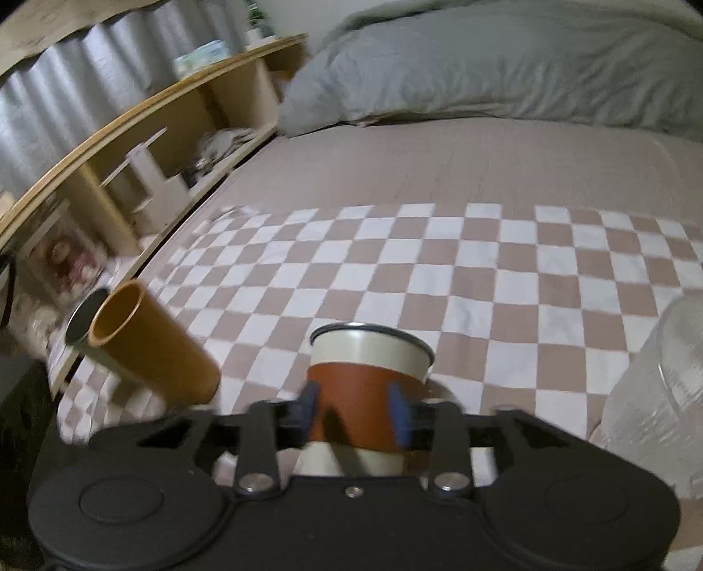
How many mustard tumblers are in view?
There is one mustard tumbler.
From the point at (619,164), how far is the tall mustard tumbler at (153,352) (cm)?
roughly 79.3 cm
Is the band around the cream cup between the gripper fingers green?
No, it's reddish-brown.
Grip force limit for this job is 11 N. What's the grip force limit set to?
11 N
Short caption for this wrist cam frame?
Gripper facing cups on a checkered cloth
